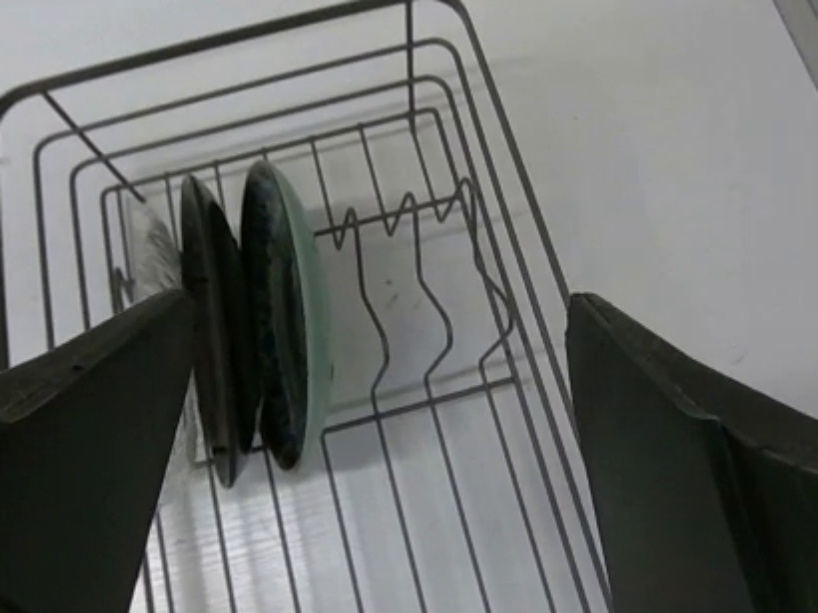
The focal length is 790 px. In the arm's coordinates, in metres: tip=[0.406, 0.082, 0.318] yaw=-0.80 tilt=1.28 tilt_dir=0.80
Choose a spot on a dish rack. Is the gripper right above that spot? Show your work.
Dish rack: pixel (421, 560)
Going straight down, the gripper lands at: (447, 461)
Gap right in the picture ≈ -0.013 m
Gap up in the picture ≈ -0.048 m
Picture right, in the arm's axes = (cos(yaw), sin(yaw)) = (cos(-0.80), sin(-0.80)) = (0.697, -0.717)
Picture up, in the arm's axes = (-sin(yaw), cos(yaw)) = (0.717, 0.697)
Move = gap right × picture right + gap up × picture up = -0.013 × (0.697, -0.717) + (-0.048) × (0.717, 0.697) = (-0.043, -0.024) m
New position = tip + move = (0.406, 0.082) + (-0.043, -0.024) = (0.363, 0.058) m
Length of the move = √((-0.043)² + (-0.024)²) = 0.049 m
Lined up (within 0.02 m)? 0.049 ≥ 0.02, so no
